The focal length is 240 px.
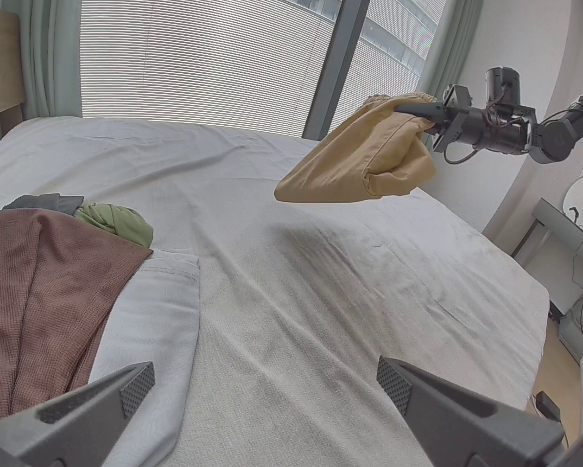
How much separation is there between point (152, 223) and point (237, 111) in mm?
1091

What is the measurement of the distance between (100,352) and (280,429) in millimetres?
180

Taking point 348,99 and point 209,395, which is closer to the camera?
point 209,395

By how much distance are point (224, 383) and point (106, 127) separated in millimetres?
969

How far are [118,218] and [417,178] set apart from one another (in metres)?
0.384

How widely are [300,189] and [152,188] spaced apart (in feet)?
1.046

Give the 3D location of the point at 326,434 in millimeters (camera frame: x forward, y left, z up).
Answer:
(196, -41, -199)

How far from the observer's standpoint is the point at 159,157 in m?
0.587

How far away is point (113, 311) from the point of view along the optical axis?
0.616 feet

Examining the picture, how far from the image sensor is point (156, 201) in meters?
0.418

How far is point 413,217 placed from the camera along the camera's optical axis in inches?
31.99

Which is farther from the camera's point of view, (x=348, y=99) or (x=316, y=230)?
(x=348, y=99)

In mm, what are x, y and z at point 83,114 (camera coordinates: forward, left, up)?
(798, 938, 572)

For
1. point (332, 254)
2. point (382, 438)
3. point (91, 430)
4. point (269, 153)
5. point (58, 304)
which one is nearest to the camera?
point (91, 430)

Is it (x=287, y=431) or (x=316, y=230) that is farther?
(x=316, y=230)

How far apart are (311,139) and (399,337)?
1.424 m

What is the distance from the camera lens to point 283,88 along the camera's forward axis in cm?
130.5

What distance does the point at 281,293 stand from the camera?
34.1 cm

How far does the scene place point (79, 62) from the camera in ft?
2.086

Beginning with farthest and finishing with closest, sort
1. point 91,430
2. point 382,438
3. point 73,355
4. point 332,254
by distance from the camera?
1. point 332,254
2. point 382,438
3. point 73,355
4. point 91,430

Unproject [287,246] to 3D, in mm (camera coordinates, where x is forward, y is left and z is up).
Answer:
(436, 8, -24)

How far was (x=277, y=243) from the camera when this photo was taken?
433mm

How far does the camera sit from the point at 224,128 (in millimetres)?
1076
